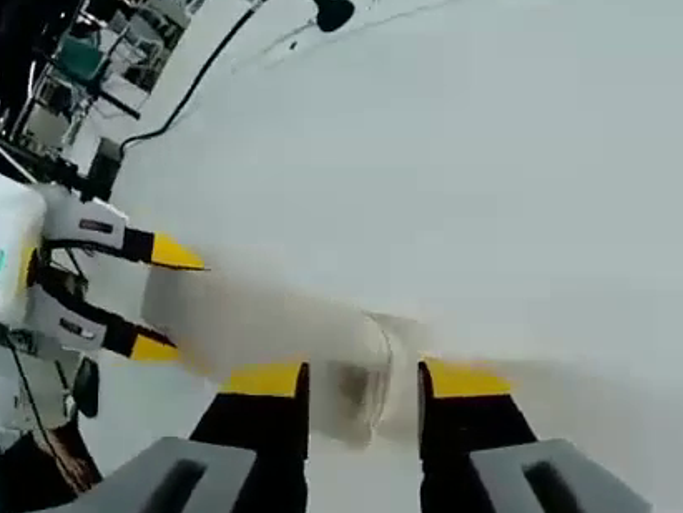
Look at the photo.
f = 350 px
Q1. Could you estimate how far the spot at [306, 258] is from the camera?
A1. 0.211 m.

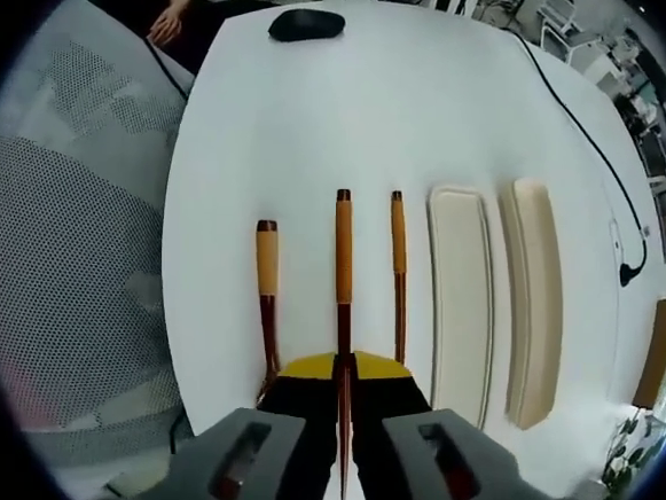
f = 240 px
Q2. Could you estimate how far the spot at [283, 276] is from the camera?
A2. 0.174 m.

